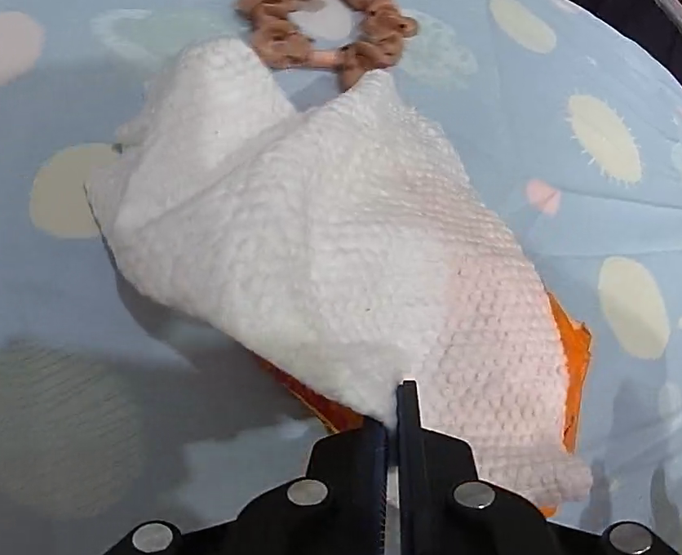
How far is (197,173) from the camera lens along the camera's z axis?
0.11 meters

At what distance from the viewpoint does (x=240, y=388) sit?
13.5 centimetres

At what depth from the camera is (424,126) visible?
159 millimetres

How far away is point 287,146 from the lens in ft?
0.37

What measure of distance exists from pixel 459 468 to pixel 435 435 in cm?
1.1

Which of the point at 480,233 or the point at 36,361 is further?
the point at 480,233

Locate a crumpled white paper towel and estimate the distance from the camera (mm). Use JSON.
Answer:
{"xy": [326, 241], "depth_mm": 112}

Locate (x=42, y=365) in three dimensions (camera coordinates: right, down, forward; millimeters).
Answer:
(-81, 24, 117)

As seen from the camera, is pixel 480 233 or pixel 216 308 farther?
pixel 480 233

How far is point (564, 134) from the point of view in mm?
234

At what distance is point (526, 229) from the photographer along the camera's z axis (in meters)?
0.20

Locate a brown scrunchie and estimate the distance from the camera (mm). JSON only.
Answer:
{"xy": [326, 20], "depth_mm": 197}

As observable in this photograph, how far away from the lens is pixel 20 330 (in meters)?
0.12

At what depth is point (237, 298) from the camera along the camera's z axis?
9.7 cm

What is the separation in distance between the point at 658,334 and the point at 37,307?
0.835ft

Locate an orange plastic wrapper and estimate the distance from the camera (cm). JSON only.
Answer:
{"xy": [571, 363], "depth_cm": 14.6}

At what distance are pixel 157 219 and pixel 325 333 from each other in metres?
0.04

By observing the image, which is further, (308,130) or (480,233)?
(480,233)

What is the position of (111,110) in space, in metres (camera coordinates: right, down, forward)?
(-0.079, -0.055, 0.151)

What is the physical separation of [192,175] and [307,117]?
3.5 centimetres
